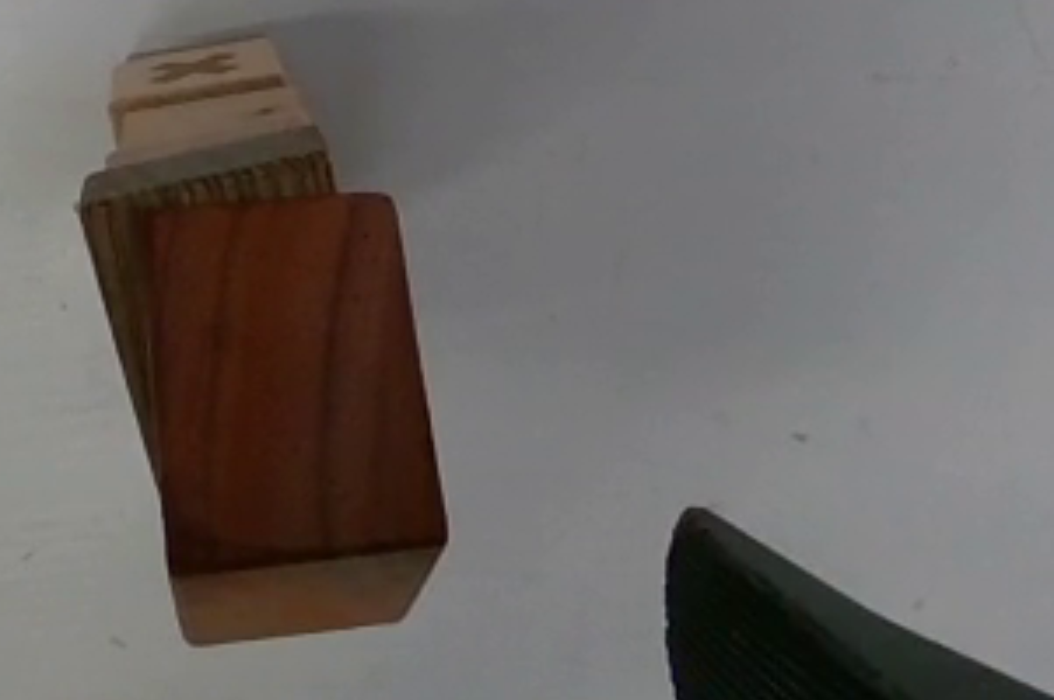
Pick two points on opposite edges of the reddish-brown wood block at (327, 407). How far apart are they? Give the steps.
True size ≈ 3.4 cm
Opposite edges: (153, 434), (426, 393)
Size in the image = √((426 − 153)² + (434 − 393)²) = 276 px
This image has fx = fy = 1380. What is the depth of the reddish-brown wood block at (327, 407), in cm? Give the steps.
Distance from the camera = focal length × true size / size in the image = 1380 × 3.4 / 276 = 17.0 cm
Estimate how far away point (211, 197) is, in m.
0.158
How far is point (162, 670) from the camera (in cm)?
34.5
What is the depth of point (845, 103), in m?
0.305
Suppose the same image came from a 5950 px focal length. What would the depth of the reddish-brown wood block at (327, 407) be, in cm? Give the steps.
Distance from the camera = focal length × true size / size in the image = 5950 × 3.4 / 276 = 73.3 cm
